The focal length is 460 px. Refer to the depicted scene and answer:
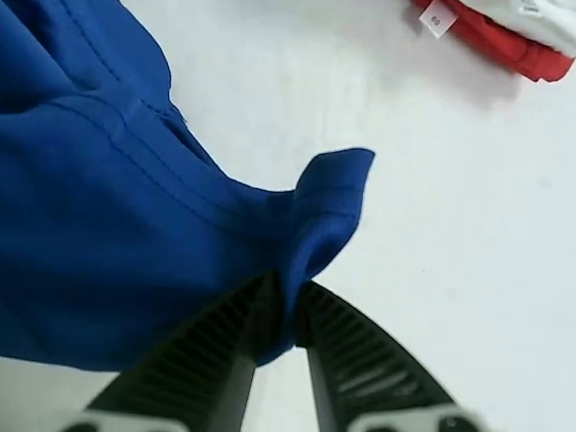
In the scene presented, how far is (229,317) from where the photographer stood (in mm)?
113

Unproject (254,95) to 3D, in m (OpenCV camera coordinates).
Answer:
(-0.014, -0.051, 0.200)

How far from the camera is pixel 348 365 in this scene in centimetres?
9.5

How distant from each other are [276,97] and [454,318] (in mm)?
138

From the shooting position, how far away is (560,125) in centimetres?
25.8

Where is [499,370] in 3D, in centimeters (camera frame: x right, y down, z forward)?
(11.0, 8.0, 23.5)

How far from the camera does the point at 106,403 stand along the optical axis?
0.280ft

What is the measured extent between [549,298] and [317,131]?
6.31 inches

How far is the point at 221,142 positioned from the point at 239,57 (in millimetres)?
37

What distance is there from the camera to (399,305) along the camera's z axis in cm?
21.7

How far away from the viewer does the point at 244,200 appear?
0.540ft

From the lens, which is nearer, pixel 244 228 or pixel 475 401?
pixel 244 228

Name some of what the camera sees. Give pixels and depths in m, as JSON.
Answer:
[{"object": "blue shirt", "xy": [74, 221], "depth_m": 0.146}]

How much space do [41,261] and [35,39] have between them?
0.233ft

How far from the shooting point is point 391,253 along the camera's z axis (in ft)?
0.712

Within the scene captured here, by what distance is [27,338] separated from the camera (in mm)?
150

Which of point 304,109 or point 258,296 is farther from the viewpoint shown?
point 304,109

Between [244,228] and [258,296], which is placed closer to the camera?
[258,296]
